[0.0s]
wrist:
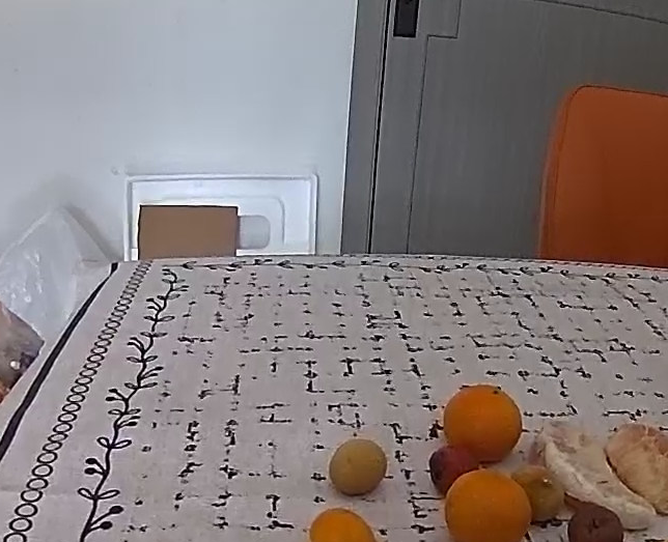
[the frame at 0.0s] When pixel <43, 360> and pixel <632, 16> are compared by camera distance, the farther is pixel <632, 16>.
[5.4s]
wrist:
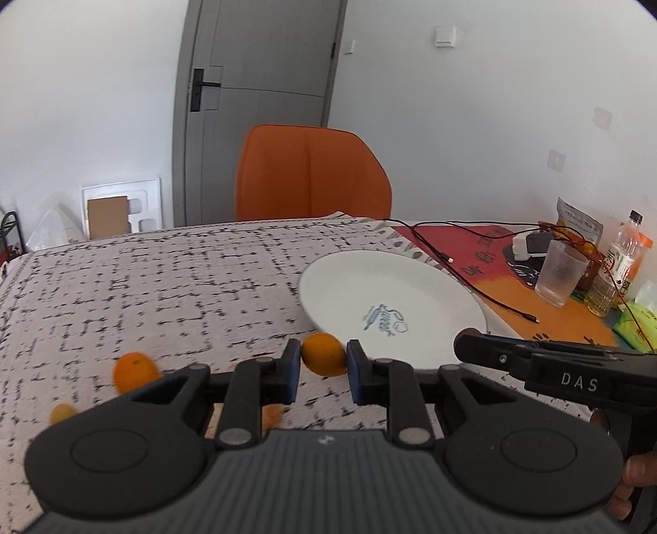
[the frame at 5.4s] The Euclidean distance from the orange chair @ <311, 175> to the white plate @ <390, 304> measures 23 in.
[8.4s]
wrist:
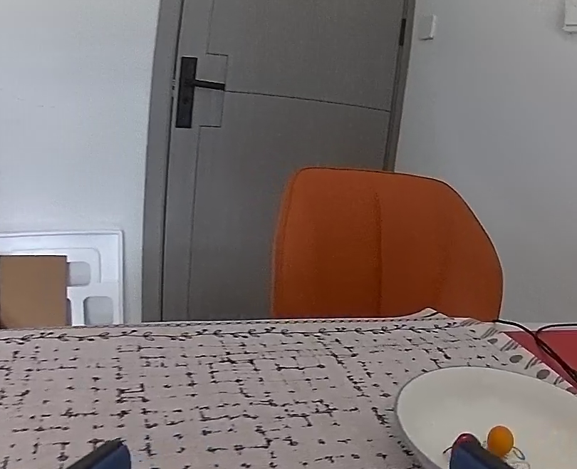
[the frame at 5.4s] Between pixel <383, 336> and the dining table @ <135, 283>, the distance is 11 in.
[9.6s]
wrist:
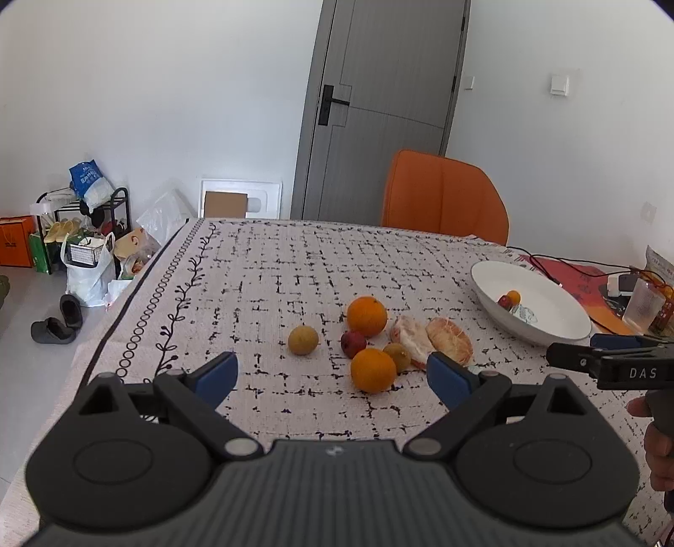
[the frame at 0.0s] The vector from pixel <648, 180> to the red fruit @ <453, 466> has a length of 29 in.
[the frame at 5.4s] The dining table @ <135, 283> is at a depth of 12 in.
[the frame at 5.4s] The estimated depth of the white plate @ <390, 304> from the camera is 14 in.
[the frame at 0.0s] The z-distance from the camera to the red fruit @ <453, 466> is 14 in.
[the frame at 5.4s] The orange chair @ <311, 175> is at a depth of 32 in.
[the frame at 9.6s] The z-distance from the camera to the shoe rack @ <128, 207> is 60 in.
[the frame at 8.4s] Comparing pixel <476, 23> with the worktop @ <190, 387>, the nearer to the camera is the worktop @ <190, 387>.
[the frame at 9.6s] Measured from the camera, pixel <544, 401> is 3 in away.
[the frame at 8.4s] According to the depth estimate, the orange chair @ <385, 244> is 38 in from the camera.
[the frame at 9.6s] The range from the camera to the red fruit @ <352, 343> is 11 in.
